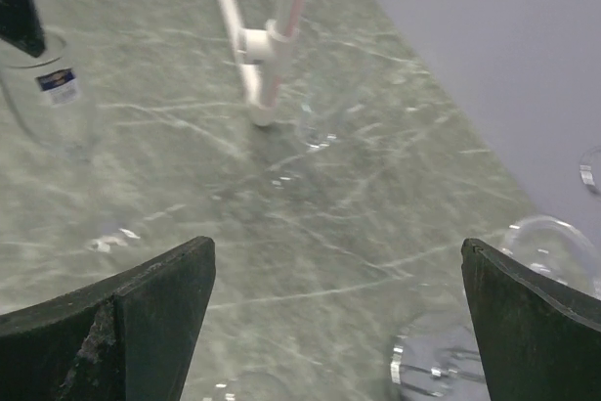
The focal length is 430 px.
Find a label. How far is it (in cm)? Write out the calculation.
Location: (59, 84)
Edge pixels: (54, 72), (64, 104)
Size in the image = √((64 - 54)² + (104 - 72)²) = 34 px
Actual size ≈ 2.4 cm
Depth = focal length × actual size / size in the image = 430 × 2.4 / 34 = 30.4 cm
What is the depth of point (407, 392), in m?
0.499
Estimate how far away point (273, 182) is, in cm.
58.5
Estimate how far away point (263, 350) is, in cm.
48.8
